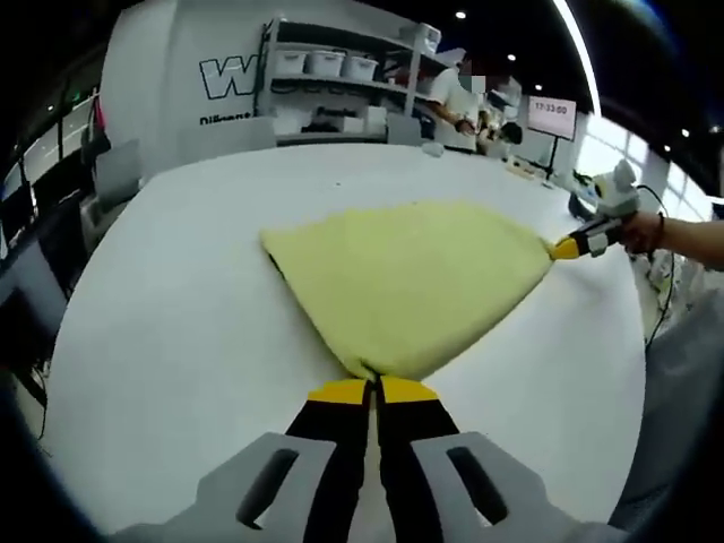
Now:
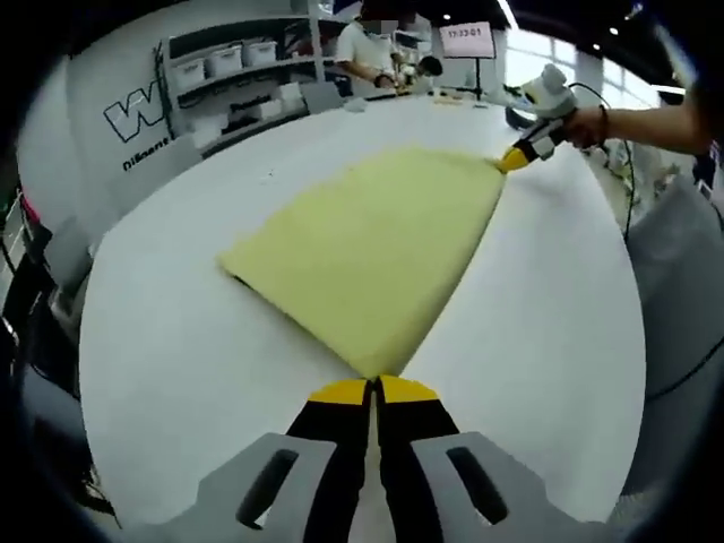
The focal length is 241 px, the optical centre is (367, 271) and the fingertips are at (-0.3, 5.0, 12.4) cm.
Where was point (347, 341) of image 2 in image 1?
[355, 353]
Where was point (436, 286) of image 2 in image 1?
[455, 334]
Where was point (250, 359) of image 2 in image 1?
[255, 338]
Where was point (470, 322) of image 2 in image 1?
[478, 380]
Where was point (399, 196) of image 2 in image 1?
[451, 245]
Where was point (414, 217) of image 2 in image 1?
[459, 269]
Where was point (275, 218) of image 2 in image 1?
[328, 223]
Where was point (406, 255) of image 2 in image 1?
[441, 300]
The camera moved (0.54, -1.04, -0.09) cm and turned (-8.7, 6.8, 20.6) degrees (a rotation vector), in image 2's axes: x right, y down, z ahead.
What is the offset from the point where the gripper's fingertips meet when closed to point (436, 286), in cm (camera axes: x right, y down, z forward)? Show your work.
Same point in image 1: (455, 334)
Lens distortion: too large to triangulate
Depth by eye: about 17.6 cm
Right of the camera: about 5.2 cm
Down from the camera: about 1.2 cm
From the fingertips = (right, down, depth) - fingertips = (5.2, 1.2, 17.6) - (-0.3, 5.0, 12.4) = (5.5, -3.8, 5.2) cm
Would the fingertips close on that exact spot? no
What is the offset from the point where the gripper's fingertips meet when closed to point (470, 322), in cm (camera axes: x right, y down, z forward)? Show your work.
Same point in image 1: (478, 380)
Lens distortion: too large to triangulate
Depth by eye: about 15.7 cm
Right of the camera: about 7.3 cm
Down from the camera: about 3.7 cm
From the fingertips = (right, down, depth) - fingertips = (7.3, 3.7, 15.7) - (-0.3, 5.0, 12.4) = (7.6, -1.3, 3.3) cm
Would the fingertips close on that exact spot? no
